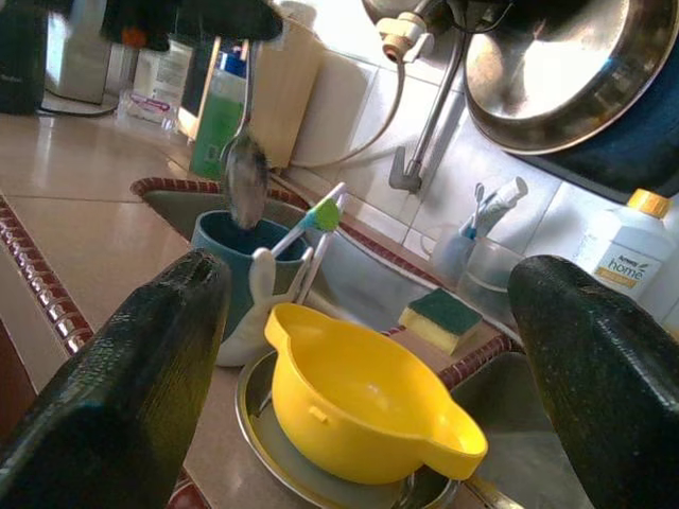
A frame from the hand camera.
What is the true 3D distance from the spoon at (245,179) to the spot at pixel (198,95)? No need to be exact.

Approx. 610mm.

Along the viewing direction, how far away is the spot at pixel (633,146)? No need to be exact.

Approx. 506mm.

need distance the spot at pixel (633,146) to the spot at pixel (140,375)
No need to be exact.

Approx. 603mm.

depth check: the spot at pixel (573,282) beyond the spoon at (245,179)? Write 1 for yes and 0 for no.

0

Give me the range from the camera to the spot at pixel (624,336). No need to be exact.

Approx. 67mm.

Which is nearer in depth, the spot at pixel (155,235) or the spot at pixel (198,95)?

The spot at pixel (155,235).

